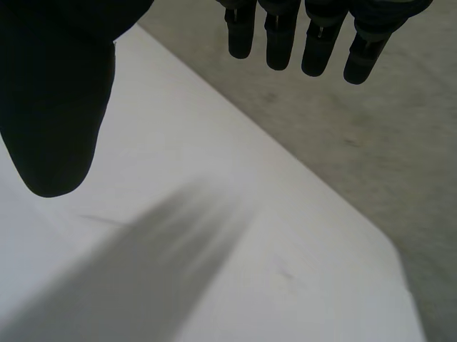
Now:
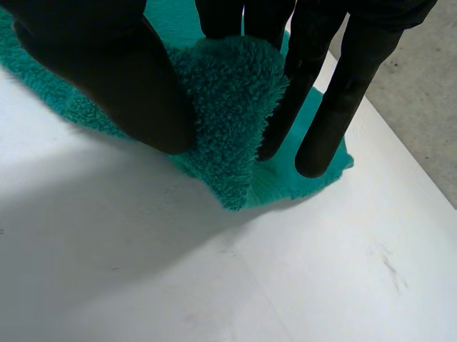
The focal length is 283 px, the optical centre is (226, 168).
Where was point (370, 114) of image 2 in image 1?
[262, 140]
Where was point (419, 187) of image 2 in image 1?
[313, 193]
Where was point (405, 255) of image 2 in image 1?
[301, 259]
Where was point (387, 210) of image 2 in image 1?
[282, 224]
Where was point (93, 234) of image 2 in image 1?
out of view
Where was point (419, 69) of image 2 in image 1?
[290, 96]
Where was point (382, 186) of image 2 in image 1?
[276, 204]
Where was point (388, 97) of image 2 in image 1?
[274, 122]
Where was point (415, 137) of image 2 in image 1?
[303, 151]
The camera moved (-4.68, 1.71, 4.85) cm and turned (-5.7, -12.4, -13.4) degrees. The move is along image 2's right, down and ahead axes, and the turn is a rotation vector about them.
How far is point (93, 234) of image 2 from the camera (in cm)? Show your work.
Match in image 1: out of view, so can't triangulate
Estimated depth ≈ 13.2 cm
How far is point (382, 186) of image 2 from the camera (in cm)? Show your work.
Match in image 1: (276, 204)
Lens distortion: small
Corrected for the turn = (276, 204) rotated by (5.7, 12.4, 13.4) degrees = (334, 196)
Shift in x = 334 - 382 = -48 px
Pixels from centre = 334 - 226 = 108 px
Depth = (focal length · move right - pixels from centre · move ahead) / shift = (283 · (-4.68) - 108 · 4.85) / (-48) = (-1324.44 - 523.8) / (-48) = -1848.24 / (-48) = 38.5 cm
